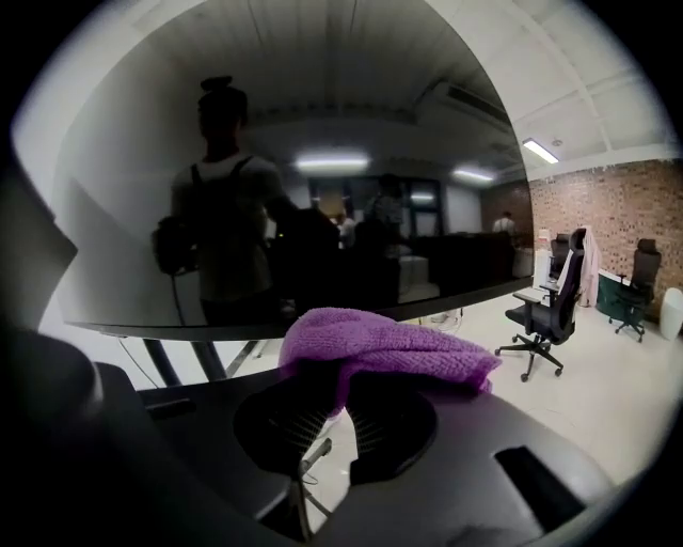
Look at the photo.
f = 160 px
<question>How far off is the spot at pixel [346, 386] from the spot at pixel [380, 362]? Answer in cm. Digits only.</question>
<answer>3.2</answer>
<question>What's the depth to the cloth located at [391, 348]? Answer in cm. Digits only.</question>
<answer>8.2</answer>
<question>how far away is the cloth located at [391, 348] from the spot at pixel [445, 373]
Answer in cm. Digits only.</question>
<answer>3.2</answer>
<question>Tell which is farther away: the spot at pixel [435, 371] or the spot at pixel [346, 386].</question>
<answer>spot at pixel [346, 386]</answer>
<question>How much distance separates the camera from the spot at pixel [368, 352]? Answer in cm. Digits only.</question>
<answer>8.3</answer>
